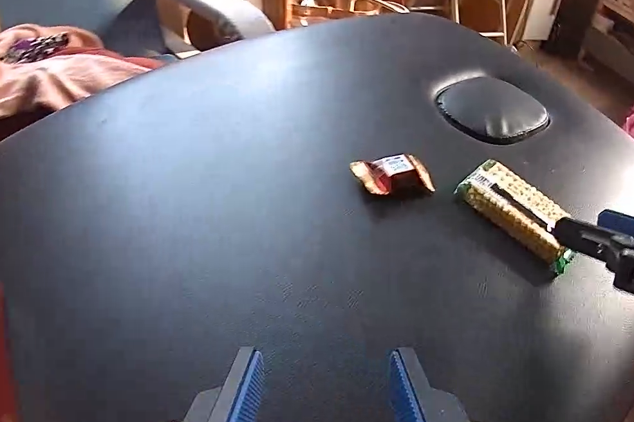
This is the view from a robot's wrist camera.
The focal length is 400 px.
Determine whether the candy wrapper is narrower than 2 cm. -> No
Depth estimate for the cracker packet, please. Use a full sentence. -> The camera depth at the cracker packet is 27.2 cm.
